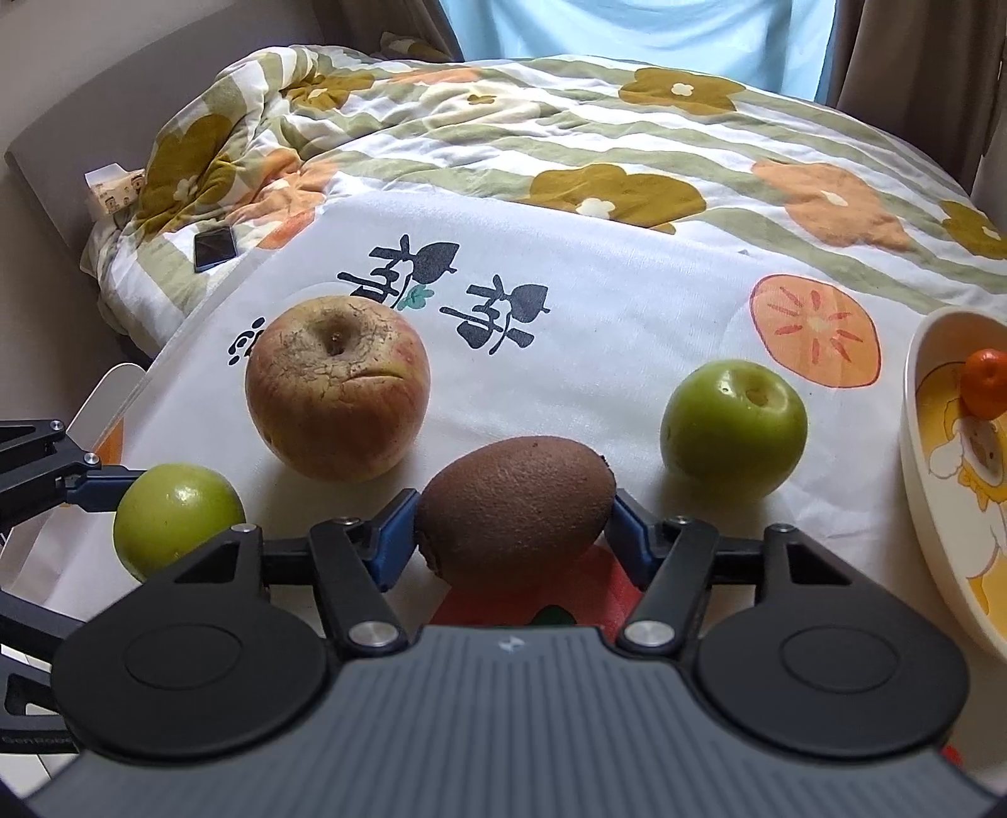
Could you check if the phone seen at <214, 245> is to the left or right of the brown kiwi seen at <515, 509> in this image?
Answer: left
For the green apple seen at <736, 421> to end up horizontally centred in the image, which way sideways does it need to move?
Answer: left
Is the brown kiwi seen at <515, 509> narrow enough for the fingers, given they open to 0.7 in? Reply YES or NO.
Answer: NO
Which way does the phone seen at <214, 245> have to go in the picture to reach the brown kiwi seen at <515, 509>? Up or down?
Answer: down
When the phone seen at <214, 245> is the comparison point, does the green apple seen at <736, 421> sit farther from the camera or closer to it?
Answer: closer
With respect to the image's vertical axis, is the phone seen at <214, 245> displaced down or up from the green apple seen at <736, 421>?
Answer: up
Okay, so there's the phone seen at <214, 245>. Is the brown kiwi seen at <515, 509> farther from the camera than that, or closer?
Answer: closer
